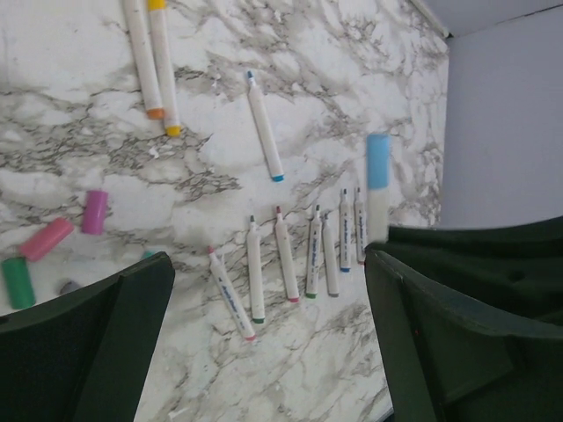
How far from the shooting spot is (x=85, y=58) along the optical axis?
23.0cm

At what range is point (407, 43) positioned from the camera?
58.0cm

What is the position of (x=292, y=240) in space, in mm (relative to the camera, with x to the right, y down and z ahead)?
(9, 28, 395)

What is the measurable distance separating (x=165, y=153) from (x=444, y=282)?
0.727ft

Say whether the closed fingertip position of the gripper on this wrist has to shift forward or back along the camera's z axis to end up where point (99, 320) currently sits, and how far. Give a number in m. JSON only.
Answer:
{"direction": "back", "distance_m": 0.060}

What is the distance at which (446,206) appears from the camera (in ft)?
2.49

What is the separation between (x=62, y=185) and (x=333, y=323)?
0.36 meters

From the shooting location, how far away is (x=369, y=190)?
0.20m

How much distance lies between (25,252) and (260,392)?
0.27 meters

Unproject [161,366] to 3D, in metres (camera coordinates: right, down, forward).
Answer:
(-0.103, 0.125, 0.285)

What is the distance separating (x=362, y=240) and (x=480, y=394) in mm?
430

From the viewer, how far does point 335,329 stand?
470 millimetres

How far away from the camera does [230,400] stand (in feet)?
1.12

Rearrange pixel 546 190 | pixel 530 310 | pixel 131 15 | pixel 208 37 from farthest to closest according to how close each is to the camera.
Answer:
pixel 546 190 → pixel 208 37 → pixel 131 15 → pixel 530 310

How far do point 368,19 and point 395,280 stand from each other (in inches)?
19.14

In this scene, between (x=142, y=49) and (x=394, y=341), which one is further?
(x=142, y=49)

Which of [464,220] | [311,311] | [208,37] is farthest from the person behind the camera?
[464,220]

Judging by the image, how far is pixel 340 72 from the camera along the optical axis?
44.4cm

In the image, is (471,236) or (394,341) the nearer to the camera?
(394,341)

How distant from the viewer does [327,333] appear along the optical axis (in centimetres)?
45.6

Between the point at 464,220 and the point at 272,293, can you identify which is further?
the point at 464,220

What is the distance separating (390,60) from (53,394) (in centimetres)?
58.7

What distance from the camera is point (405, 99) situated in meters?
0.58

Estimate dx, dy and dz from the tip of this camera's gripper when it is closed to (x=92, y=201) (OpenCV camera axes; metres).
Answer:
(-0.123, -0.028, 0.084)

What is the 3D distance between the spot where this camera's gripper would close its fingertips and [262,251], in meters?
0.21

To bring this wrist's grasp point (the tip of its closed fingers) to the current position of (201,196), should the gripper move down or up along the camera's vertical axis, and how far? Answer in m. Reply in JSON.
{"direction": "up", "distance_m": 0.035}

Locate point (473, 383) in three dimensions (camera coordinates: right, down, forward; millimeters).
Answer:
(37, 33, 67)
